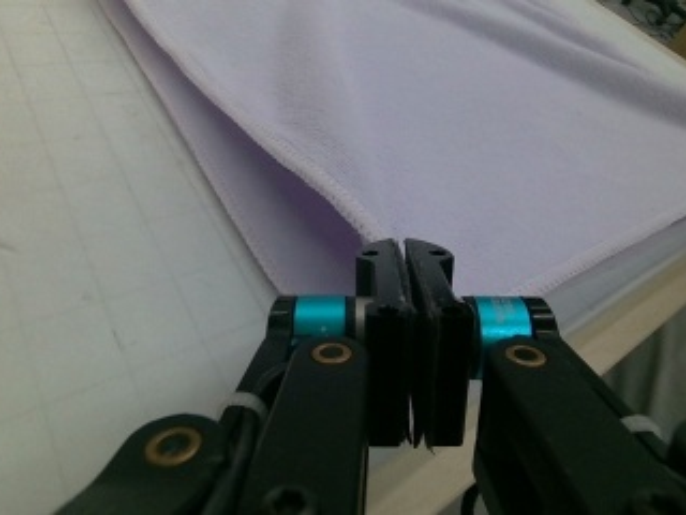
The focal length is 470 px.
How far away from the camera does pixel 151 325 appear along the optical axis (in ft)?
0.435

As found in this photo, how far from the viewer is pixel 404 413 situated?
0.266ft

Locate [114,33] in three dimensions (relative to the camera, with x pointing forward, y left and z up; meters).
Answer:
(0.217, 0.106, 0.104)

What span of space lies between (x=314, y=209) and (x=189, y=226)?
45 mm

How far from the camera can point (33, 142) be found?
0.535ft

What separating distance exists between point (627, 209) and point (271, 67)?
18.7 cm

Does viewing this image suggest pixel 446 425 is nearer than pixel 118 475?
No

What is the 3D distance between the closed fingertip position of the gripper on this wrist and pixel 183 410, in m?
0.062

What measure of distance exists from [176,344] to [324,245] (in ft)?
0.199

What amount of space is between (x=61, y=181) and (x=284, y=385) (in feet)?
0.436

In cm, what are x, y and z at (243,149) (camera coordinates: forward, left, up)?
(18.8, 4.0, 4.4)

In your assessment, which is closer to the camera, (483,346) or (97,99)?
(483,346)

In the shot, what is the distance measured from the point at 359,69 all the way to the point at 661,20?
3.540m

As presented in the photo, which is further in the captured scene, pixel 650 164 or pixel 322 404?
pixel 650 164

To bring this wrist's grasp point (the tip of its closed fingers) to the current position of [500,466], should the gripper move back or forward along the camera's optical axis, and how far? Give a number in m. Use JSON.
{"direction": "back", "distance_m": 0.042}

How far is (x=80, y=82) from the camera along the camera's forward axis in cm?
19.0

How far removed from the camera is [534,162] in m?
0.232

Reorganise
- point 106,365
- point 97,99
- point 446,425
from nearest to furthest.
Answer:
point 446,425, point 106,365, point 97,99

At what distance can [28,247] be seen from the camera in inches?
5.43

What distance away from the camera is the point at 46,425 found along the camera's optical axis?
0.361ft

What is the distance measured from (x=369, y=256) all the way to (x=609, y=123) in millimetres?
252

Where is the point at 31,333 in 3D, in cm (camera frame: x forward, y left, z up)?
(12.3, 8.1, -2.0)

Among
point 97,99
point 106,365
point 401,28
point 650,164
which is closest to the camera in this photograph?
point 106,365

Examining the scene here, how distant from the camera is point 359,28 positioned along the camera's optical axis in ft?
0.907

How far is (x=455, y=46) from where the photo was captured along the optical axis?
294 millimetres

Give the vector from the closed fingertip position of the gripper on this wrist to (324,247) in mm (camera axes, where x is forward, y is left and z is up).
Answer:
(53, 19, 11)

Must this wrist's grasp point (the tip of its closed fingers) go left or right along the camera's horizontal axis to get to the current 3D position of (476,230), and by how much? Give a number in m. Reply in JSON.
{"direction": "right", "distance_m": 0.043}
